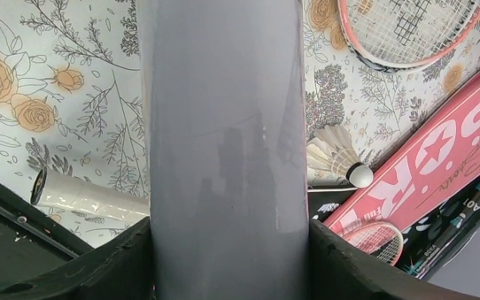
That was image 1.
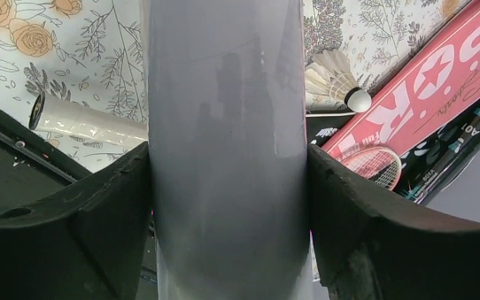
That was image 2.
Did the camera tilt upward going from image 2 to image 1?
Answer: yes
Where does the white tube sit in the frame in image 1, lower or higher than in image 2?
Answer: lower
